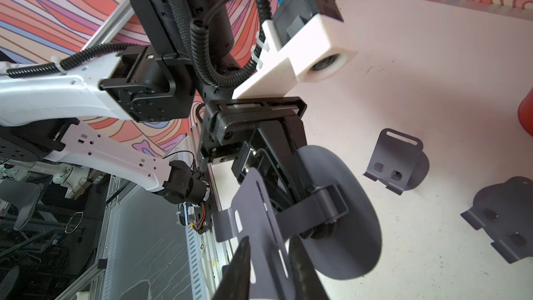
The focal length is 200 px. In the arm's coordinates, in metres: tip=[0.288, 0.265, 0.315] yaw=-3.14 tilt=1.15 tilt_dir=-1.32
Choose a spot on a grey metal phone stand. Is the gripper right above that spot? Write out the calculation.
Grey metal phone stand: at (398, 166)
Spot straight below the gripper: (272, 246)
Offset right in the picture ≈ 0.093 m
Offset up in the picture ≈ 0.130 m
Picture right, in the arm's axes = (cos(yaw), sin(yaw)) = (cos(-3.14), sin(-3.14)) = (-1.000, -0.002)
Picture up, in the arm's axes = (-sin(yaw), cos(yaw)) = (0.002, -1.000)
Move = offset right × picture right + offset up × picture up = 0.093 × (-1.000, -0.002) + 0.130 × (0.002, -1.000) = (-0.093, -0.130) m
New position = tip + move = (0.288, 0.265) + (-0.093, -0.130) = (0.195, 0.135) m
Length of the move = √((-0.093)² + (-0.130)²) = 0.160 m
Lined up (within 0.02 m)? 0.160 ≥ 0.02, so no
